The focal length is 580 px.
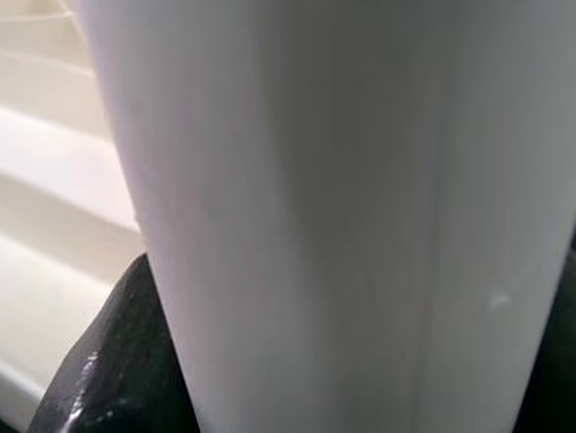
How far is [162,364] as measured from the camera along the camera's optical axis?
59 mm

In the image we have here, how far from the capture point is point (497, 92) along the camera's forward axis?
0.165 feet

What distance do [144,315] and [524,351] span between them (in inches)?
1.57

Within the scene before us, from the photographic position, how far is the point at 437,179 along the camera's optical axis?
5.3 centimetres

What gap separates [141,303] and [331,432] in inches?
0.98

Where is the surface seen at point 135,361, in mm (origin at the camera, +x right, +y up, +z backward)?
(-15, -15, -59)

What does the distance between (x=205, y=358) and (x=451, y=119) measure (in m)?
0.033

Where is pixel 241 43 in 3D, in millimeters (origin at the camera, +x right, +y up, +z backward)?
(-4, 15, -49)

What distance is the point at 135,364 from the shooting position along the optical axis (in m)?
0.059

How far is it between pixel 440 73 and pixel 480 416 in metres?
0.034

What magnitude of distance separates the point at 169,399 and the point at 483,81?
0.140 feet

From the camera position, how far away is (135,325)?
6.3 cm

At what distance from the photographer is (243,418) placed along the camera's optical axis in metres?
0.059

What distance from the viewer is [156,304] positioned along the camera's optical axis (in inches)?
2.55

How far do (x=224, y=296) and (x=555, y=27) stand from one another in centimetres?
3.8

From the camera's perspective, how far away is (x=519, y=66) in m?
0.050

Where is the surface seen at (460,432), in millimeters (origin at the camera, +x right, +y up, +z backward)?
(17, -21, -58)

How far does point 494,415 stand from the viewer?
5.9 cm
